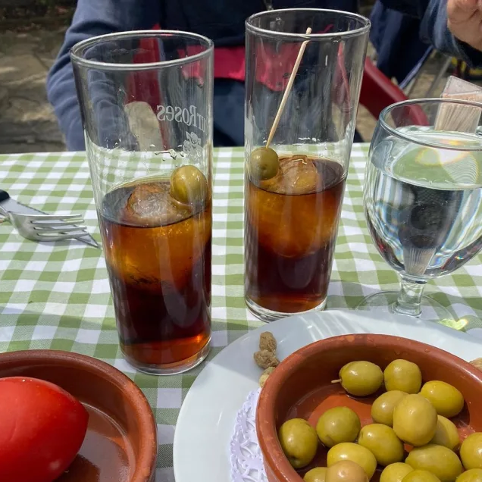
1. Which of the tall drinking glass at <153, 186> and the metal fork at <48, 226> is at the greater distance from the camera?
metal fork
2. The wooden toothpick at <287, 89> — depth? (in centimetres) Number only.
40.1
3. Along the viewing direction, how far away is the second tall drinking glass at <299, 150>? (in centimetres) Number only.
43.1
4. How much distance separates the camera from the spot at <159, 329>? (in centimetres) Number only.
40.3
5. Estimate the camera's range to the spot at <310, 18>. (in centimetres) Number only.
43.0
6. farther from camera: the spot at <51, 430> than the spot at <60, 289>? Return a boolean.
false
